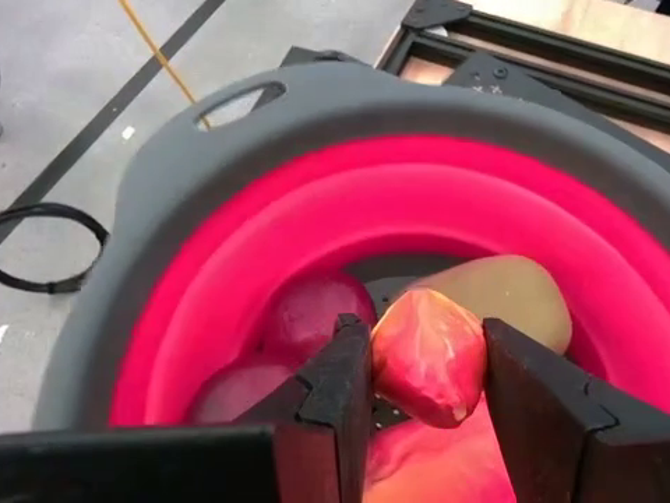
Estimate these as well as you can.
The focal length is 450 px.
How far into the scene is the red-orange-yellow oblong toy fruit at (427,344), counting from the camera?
0.098 metres
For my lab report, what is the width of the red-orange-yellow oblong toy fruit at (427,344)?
0.027 metres
